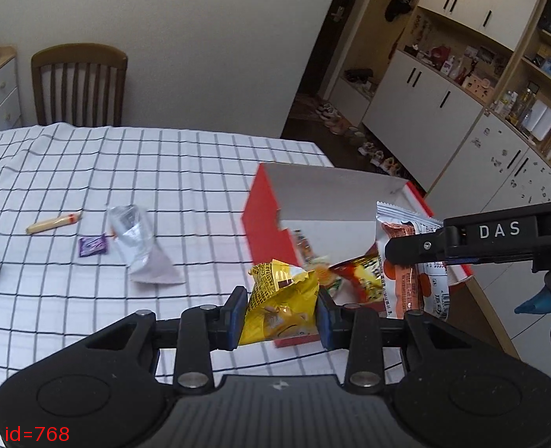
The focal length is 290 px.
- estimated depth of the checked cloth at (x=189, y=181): 48.1 cm.
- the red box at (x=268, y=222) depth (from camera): 34.9 cm.
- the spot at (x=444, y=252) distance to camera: 13.4 cm.
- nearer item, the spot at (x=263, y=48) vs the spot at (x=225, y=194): The spot at (x=225, y=194).
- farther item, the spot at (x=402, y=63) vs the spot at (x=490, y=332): The spot at (x=402, y=63).
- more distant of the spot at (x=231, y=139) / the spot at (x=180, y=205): The spot at (x=231, y=139).
